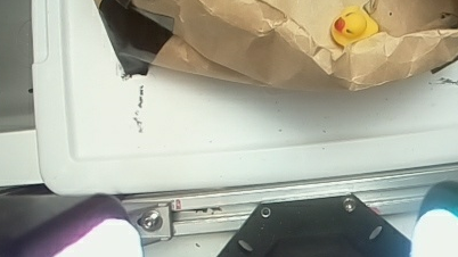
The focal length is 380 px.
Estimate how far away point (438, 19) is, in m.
0.28
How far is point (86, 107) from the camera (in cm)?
29.1
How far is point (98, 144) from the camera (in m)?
0.29
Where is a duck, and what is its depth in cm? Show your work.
Position in the image: (353, 25)
Edges: (332, 35), (370, 16)
Size in pixels = sqrt((370 - 332)^2 + (35 - 16)^2) = 42 px
Real size ≈ 3.2 cm
Depth = focal length * real size / size in pixels = 380 * 3.2 / 42 = 29.0 cm
